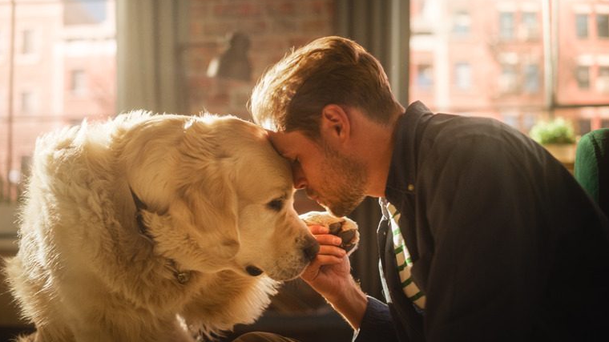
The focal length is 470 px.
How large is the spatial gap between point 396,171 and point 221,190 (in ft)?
1.45

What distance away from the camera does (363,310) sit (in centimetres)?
151

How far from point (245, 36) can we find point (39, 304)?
1860 millimetres

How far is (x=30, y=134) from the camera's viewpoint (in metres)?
3.10

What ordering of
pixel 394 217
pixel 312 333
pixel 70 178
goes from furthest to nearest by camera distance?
pixel 312 333
pixel 394 217
pixel 70 178

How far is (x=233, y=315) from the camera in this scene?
4.63 ft

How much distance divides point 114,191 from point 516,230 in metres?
0.89

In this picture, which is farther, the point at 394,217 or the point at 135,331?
the point at 394,217

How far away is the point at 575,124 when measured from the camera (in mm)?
3051

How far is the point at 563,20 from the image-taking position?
302cm

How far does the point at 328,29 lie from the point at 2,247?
7.67 feet

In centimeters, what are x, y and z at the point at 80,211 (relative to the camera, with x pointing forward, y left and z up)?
(110, 52, -9)

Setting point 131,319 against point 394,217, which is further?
point 394,217

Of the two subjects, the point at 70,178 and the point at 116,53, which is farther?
the point at 116,53

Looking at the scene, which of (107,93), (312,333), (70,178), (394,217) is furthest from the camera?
(107,93)

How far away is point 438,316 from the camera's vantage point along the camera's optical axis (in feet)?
2.84

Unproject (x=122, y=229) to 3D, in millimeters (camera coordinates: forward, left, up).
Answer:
(1128, 436, -140)

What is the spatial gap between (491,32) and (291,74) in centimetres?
224

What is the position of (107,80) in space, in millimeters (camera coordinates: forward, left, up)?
(3019, 1257, 579)

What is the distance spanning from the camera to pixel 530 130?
299cm

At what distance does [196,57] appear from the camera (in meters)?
2.89

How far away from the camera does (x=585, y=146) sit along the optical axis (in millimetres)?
1223

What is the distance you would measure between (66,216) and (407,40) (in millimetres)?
2327
